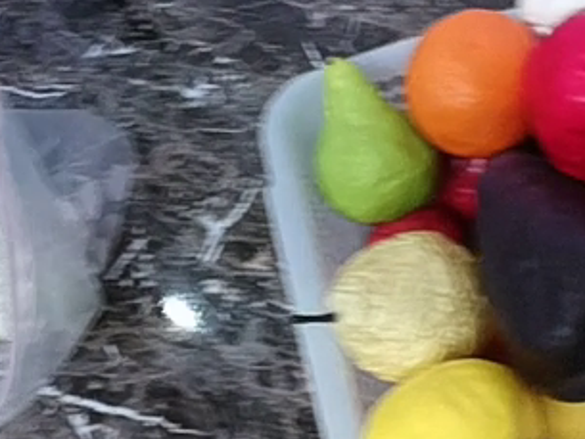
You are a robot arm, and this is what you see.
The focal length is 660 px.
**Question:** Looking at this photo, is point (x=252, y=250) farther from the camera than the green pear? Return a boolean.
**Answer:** True

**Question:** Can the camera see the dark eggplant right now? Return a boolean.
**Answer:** True

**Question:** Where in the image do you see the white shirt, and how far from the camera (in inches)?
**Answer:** I can't tell, because I don't see any white shirt.

